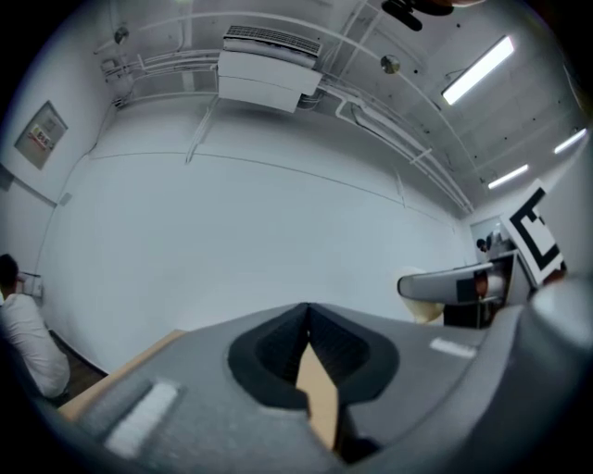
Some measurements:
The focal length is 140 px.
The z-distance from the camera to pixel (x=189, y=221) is 82.0 cm.
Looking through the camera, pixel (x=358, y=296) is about 110.1 cm away.
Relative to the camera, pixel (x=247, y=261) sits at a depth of 89.5 cm.
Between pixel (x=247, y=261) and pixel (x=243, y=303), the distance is 27.6 cm.
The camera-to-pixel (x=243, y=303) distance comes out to 81.8 cm.
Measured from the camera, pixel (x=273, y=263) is 95.0 cm away.
